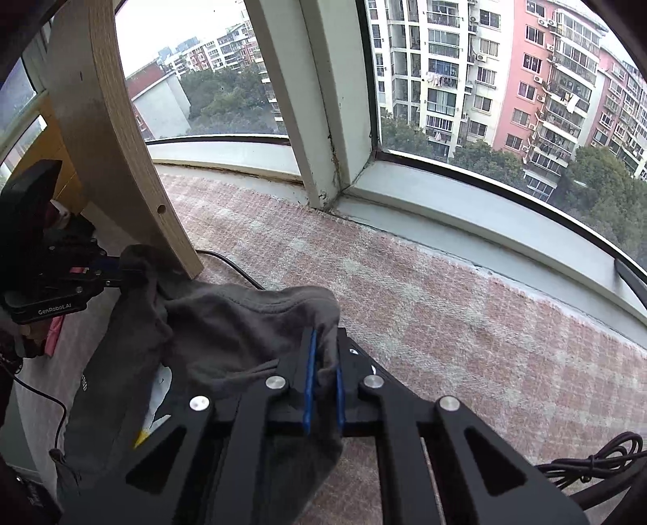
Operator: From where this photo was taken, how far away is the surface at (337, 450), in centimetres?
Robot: 12cm
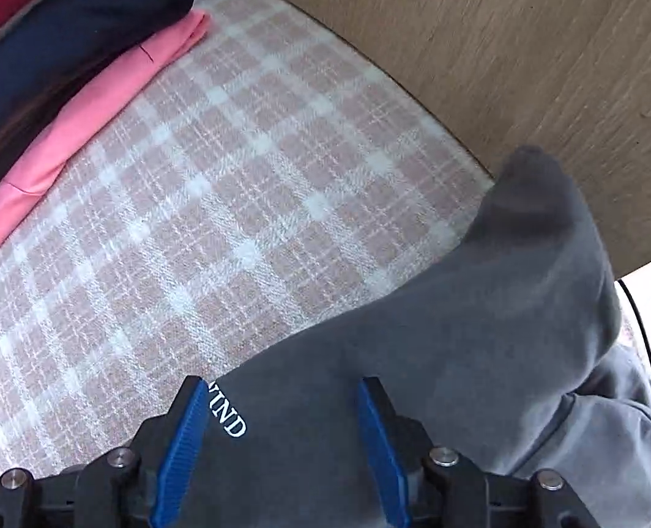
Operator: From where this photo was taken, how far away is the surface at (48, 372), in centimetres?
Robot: 13cm
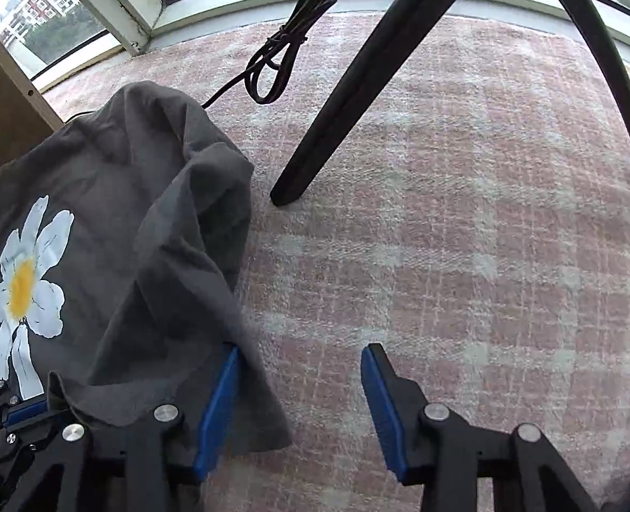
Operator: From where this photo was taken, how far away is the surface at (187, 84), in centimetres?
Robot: 24cm
